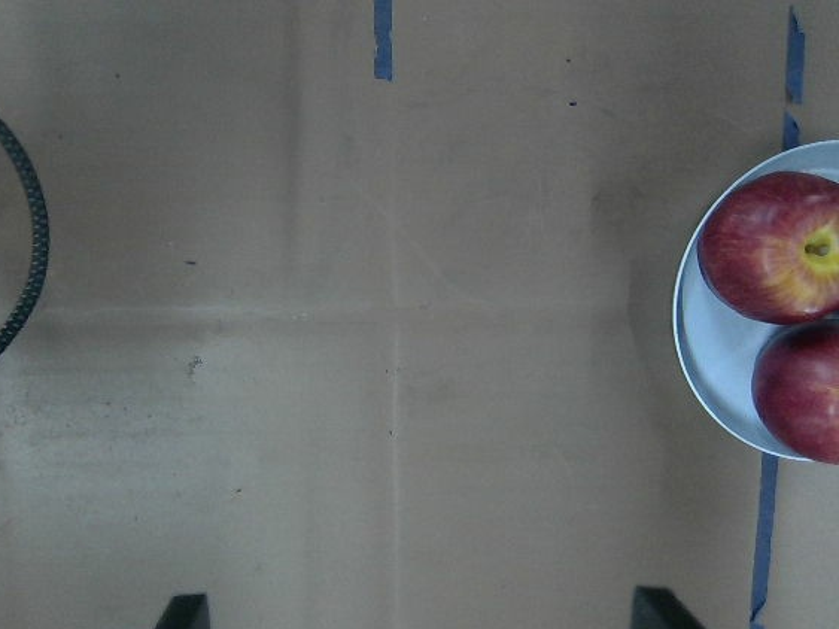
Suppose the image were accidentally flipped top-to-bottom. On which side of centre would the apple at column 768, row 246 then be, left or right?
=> right
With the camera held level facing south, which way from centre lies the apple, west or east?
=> west
